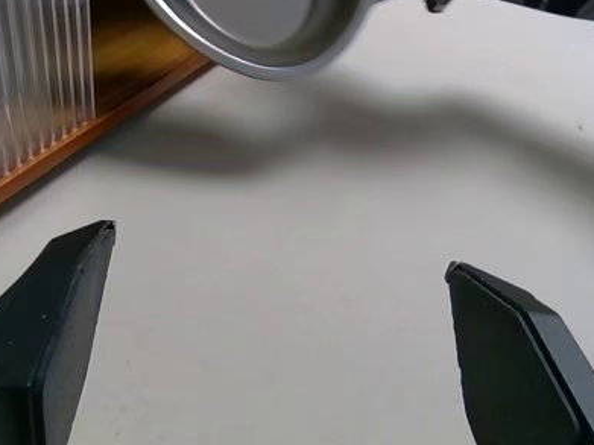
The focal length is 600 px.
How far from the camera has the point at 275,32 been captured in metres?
0.33

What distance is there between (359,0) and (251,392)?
201 millimetres

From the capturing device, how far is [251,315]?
0.26 meters

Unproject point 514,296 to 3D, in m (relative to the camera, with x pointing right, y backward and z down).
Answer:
(0.033, -0.095, 0.011)

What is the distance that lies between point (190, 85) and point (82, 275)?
33.4 cm

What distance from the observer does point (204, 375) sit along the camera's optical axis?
0.23 metres

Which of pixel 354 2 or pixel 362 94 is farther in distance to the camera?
pixel 362 94

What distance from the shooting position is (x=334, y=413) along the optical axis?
227mm

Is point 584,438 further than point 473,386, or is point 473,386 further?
point 473,386

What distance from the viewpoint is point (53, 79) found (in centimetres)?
27.0

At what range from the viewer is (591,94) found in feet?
1.65

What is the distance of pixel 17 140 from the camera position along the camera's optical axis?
26.4 centimetres

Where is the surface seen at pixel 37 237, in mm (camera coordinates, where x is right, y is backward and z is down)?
(-122, -271, 7)

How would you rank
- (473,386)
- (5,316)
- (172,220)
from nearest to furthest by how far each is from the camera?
(5,316), (473,386), (172,220)

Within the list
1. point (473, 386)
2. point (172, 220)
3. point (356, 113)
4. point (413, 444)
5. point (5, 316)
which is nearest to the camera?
point (5, 316)

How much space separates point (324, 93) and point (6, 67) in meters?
0.23

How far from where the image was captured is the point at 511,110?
17.86 inches

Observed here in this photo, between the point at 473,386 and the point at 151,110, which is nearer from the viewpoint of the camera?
the point at 473,386

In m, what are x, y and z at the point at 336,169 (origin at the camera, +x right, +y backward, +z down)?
(0.022, -0.353, -0.031)

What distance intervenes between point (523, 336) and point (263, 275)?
196 mm

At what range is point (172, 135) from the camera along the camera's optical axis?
13.85 inches

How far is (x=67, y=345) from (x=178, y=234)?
0.702 feet

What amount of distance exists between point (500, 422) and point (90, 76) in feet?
0.87
